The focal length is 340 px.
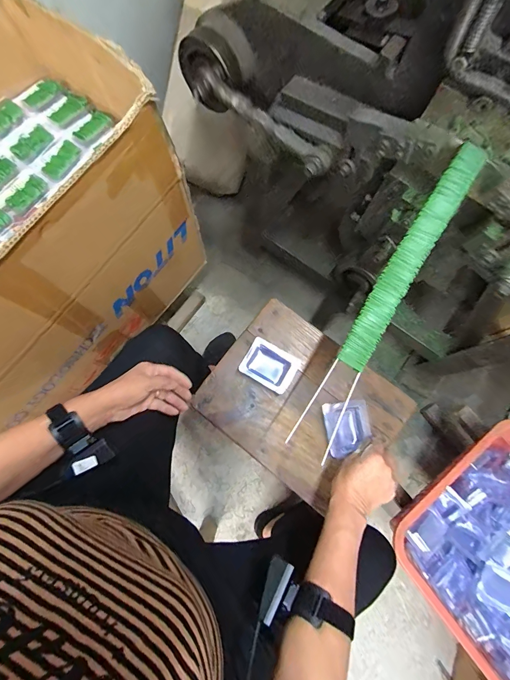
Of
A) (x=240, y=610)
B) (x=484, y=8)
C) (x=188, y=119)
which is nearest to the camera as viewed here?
(x=484, y=8)

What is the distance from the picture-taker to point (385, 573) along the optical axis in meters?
0.579

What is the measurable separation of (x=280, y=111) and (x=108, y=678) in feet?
2.408

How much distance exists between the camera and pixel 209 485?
3.304 feet

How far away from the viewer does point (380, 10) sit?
550 mm

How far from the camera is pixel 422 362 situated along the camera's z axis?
1.063 m

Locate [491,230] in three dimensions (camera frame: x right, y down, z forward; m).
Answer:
(0.365, -0.169, 0.533)

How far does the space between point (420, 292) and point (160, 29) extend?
3.708ft

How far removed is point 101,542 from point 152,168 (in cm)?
46.6

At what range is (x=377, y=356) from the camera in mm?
1155

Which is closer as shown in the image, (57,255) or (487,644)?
(57,255)

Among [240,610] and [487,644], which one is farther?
[487,644]

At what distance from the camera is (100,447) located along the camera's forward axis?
0.445m

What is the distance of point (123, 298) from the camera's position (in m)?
0.632

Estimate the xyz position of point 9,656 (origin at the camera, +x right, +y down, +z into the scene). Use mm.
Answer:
(-140, 181, 190)

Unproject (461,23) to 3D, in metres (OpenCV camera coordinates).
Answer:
(0.201, -0.308, 0.336)

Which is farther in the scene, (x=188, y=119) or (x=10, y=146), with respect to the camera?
(x=188, y=119)

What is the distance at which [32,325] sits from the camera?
46.3 centimetres

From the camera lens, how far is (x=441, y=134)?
461 mm

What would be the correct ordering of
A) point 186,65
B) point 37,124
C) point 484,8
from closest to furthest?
1. point 484,8
2. point 37,124
3. point 186,65

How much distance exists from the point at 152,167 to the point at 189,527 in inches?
22.54

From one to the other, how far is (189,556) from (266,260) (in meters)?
0.850

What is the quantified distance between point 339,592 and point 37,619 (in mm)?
314
